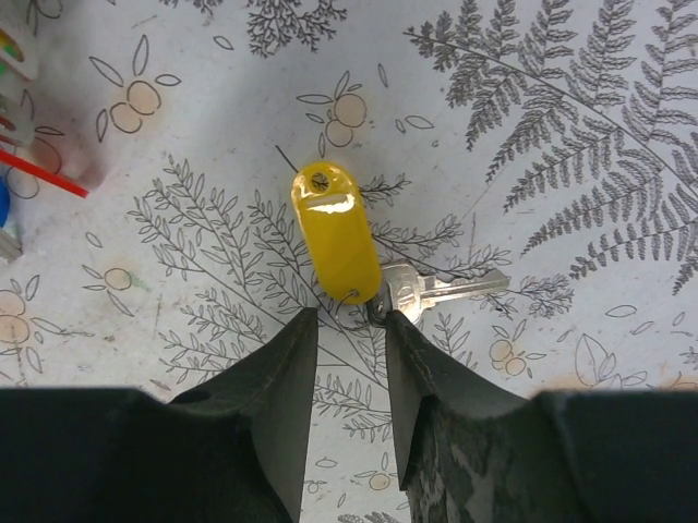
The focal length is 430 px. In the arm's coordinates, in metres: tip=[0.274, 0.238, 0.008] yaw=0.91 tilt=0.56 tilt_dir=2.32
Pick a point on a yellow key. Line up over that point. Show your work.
Yellow key: pixel (325, 195)
Going straight down, the gripper lands at: (349, 315)
Error right in the image ≈ -0.009 m
Error up in the image ≈ 0.045 m
Image right, in the arm's axes = (cos(yaw), sin(yaw)) = (cos(0.91), sin(0.91)) = (0.614, 0.790)
Image up, in the arm's axes = (-sin(yaw), cos(yaw)) = (-0.790, 0.614)
Move = error right × image right + error up × image up = -0.009 × (0.614, 0.790) + 0.045 × (-0.790, 0.614) = (-0.041, 0.021) m
New position = tip + move = (0.274, 0.238) + (-0.041, 0.021) = (0.233, 0.259) m
Length of the move = √((-0.041)² + 0.021²) = 0.046 m
Lined up to begin with (within 0.02 m)? 0.046 ≥ 0.02, so no
